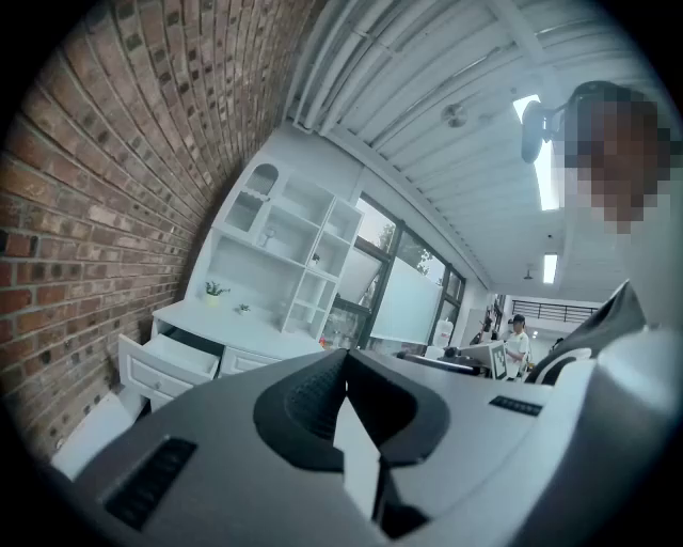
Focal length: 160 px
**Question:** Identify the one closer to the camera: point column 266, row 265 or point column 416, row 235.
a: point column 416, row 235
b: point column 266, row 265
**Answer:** b: point column 266, row 265

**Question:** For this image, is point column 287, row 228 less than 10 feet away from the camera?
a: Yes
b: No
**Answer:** a: Yes

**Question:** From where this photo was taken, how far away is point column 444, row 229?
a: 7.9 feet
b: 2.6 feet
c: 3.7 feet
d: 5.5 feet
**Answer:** a: 7.9 feet

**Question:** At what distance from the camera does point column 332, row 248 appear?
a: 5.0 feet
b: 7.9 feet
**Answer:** a: 5.0 feet

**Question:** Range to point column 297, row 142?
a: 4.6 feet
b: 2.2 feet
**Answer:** a: 4.6 feet

